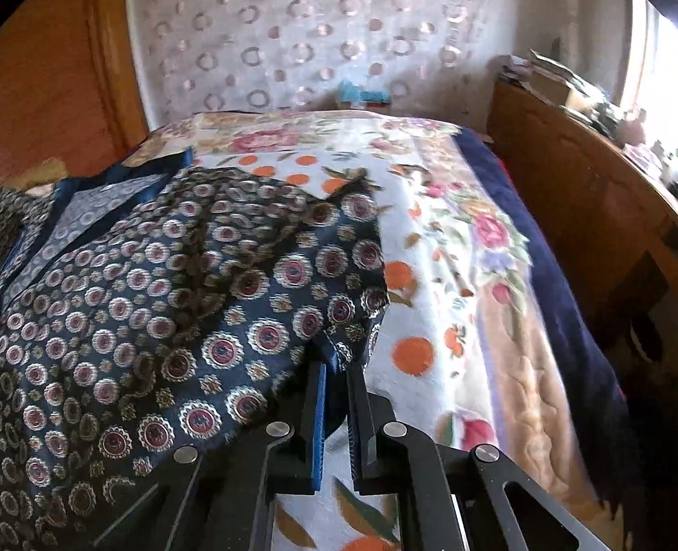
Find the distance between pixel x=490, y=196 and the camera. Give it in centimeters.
Somewhere near 73.8 centimeters.
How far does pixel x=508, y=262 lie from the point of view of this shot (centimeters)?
The depth is 54.9 centimeters.
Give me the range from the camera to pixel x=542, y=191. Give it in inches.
I'd estimate 48.8 inches.
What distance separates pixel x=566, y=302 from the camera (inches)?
Around 19.3 inches.
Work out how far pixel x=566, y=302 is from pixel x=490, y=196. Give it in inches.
Around 14.4 inches.
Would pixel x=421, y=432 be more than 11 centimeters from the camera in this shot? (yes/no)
No
